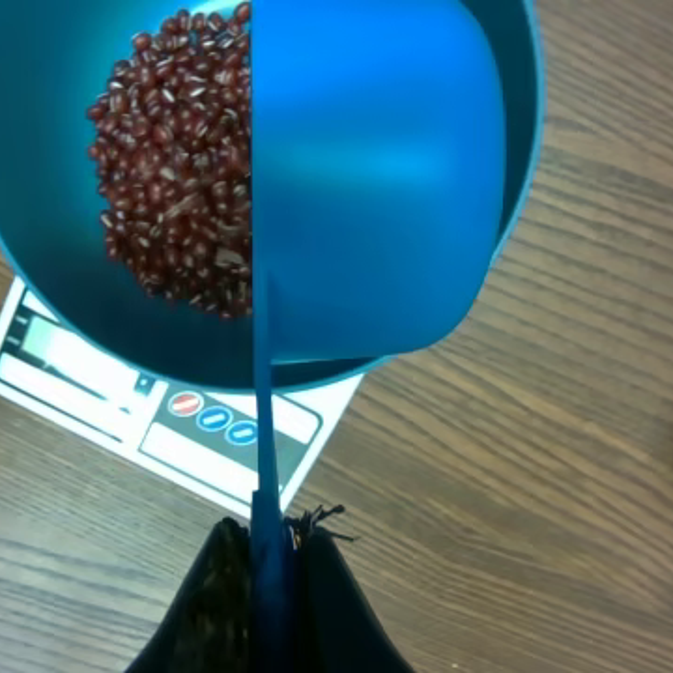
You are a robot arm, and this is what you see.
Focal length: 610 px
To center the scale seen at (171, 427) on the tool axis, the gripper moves 5.4 cm left and 8.0 cm down.
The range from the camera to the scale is 27.2 cm.
